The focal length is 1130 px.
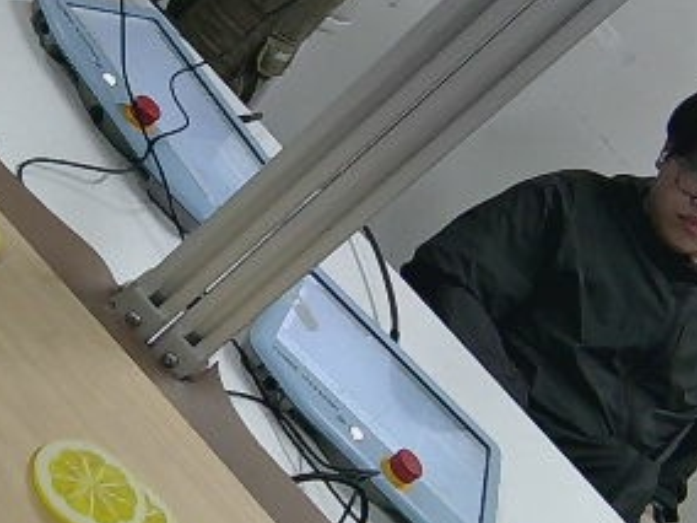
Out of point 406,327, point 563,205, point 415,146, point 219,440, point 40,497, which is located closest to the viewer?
point 40,497

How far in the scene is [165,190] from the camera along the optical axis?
101.4 centimetres

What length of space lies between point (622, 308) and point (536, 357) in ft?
0.489

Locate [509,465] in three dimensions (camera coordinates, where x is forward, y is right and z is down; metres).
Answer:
(1.267, 0.176, 0.225)

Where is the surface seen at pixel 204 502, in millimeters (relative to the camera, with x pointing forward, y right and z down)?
(598, -76, 128)

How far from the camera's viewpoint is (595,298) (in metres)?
1.709

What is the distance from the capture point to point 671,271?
1.763 meters

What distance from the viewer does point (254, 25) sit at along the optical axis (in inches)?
65.38

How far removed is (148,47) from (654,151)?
1.574 metres

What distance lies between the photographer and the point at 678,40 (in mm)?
2419

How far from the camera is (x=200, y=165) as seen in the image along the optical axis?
1.086 m

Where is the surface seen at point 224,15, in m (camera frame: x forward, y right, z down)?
(1.651, -0.181, -0.358)

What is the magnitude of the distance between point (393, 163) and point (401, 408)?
50.7cm

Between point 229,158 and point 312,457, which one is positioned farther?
point 229,158

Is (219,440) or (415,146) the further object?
(219,440)

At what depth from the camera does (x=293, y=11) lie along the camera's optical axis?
5.467ft

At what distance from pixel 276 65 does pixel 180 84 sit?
0.560m

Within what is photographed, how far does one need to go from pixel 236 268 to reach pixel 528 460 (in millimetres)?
765

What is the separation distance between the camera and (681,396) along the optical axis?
1.779 meters

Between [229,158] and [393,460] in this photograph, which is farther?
[229,158]

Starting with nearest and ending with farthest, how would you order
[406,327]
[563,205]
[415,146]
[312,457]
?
[415,146], [312,457], [406,327], [563,205]

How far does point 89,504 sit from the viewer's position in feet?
1.694

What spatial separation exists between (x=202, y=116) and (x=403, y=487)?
442mm
